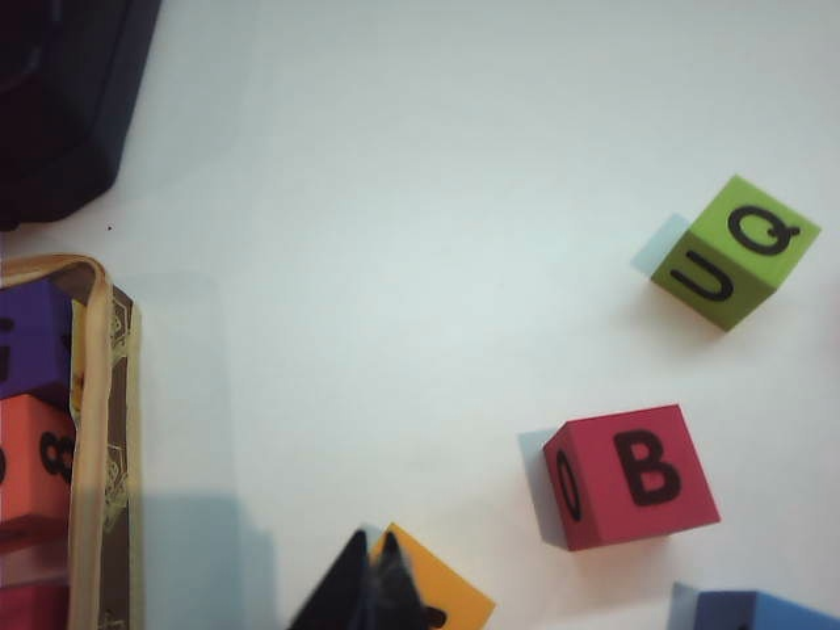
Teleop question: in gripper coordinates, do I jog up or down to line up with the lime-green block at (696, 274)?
Down
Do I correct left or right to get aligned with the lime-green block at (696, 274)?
Right
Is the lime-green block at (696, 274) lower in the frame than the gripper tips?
No
